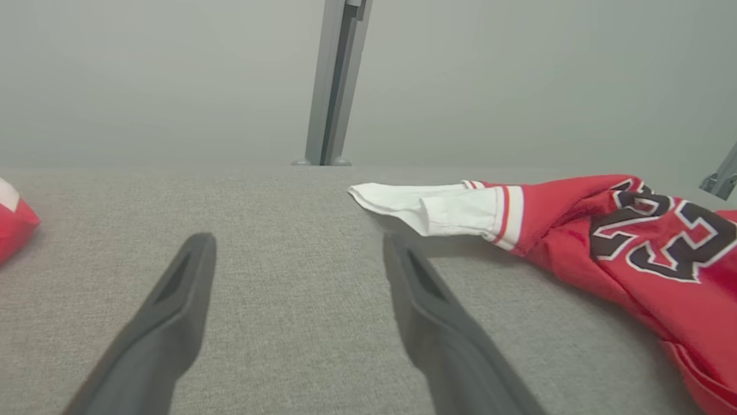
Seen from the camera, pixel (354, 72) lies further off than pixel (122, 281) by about 0.441m.
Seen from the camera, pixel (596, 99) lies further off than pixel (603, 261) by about 0.558m.
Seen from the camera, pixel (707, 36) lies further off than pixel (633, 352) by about 0.581m.
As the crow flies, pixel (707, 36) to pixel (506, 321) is 0.885m.
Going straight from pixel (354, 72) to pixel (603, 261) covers 0.476m.
